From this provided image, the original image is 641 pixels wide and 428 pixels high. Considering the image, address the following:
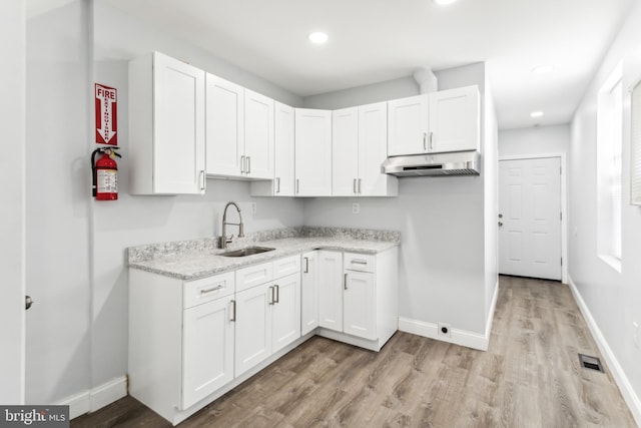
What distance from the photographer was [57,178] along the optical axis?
6.47 ft

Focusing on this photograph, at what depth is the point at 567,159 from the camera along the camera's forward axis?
534cm

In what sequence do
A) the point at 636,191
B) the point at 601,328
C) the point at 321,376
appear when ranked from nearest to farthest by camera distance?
the point at 636,191 < the point at 321,376 < the point at 601,328

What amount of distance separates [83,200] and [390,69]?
113 inches

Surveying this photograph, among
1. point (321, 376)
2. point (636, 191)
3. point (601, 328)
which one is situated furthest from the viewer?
point (601, 328)

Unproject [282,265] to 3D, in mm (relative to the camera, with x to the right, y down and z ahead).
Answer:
(-322, 437, 2768)

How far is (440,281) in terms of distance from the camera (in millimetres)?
3258

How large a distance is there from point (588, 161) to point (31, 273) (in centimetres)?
516

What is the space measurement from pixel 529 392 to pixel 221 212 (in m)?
2.83

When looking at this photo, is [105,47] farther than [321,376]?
No

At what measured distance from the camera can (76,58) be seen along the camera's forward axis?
2062mm

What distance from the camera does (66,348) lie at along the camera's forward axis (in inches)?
79.5

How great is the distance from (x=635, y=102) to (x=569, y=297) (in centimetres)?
361

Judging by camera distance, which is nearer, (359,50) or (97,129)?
(97,129)

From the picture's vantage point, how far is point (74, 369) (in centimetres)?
205

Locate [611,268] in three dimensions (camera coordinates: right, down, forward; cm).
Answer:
(245, 46, 272)

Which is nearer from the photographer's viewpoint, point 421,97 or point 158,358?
point 158,358

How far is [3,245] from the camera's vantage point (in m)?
0.79

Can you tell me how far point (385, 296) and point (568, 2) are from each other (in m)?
2.61

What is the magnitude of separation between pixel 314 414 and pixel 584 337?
296 cm

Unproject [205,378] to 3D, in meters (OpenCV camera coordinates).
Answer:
(-0.74, 1.07, 2.10)

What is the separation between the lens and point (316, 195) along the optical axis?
11.5ft

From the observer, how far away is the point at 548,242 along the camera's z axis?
5500 millimetres
